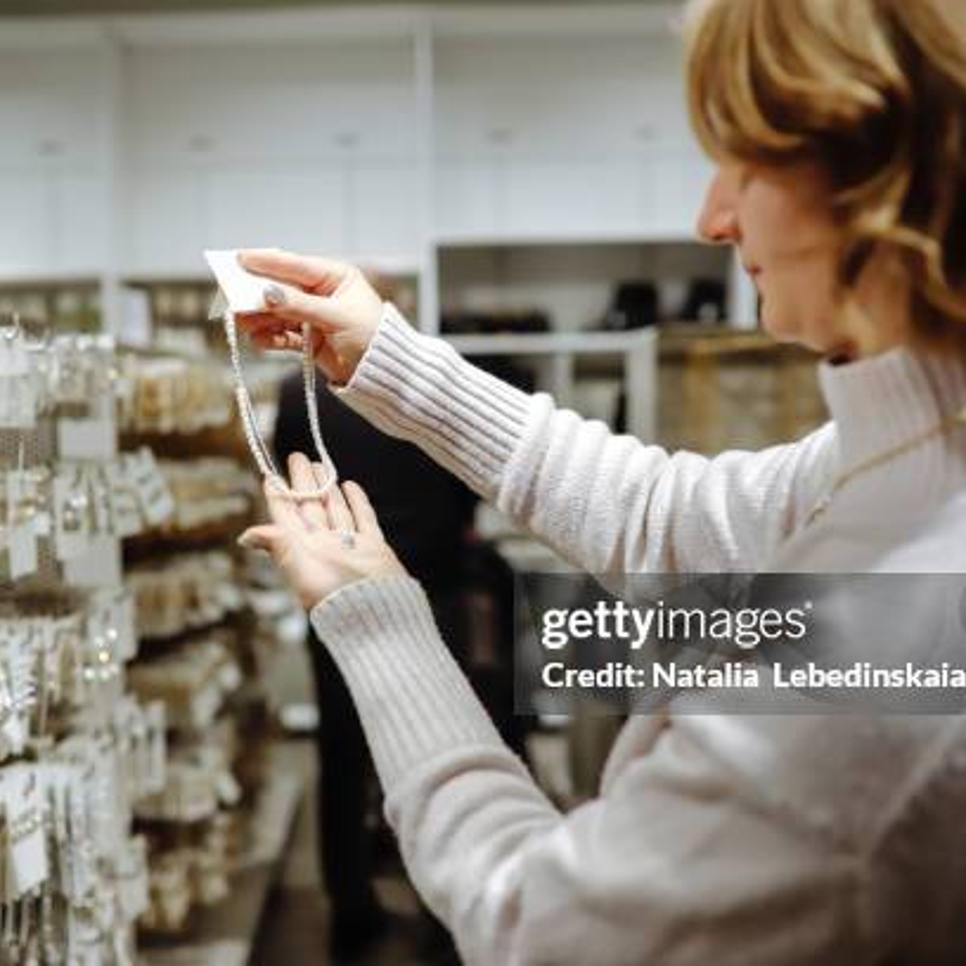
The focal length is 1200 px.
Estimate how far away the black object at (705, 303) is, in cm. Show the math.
Opposite edges: (678, 313), (726, 313)
True size ≈ 15.0 cm
Size in pixels = 726 − 678 = 48 px
Depth = focal length × true size / size in pixels = 1200 × 15.0 / 48 = 375.0 cm
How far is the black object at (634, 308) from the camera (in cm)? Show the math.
Opposite edges: (603, 315), (660, 314)
True size ≈ 17.6 cm
Size in pixels = √((660 − 603)² + (315 − 314)²) = 57 px
Depth = focal length × true size / size in pixels = 1200 × 17.6 / 57 = 370.5 cm
